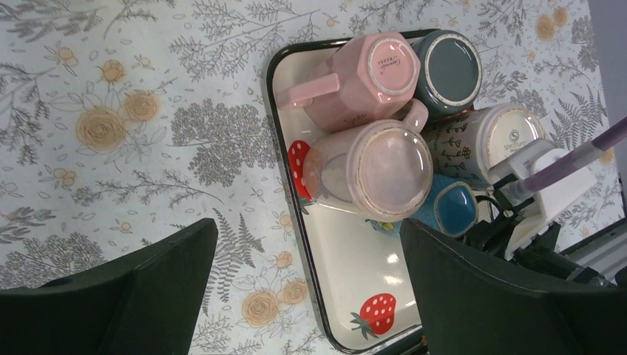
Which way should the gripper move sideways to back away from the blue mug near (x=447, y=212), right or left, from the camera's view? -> Left.
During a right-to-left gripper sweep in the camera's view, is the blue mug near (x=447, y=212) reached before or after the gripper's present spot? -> Before.
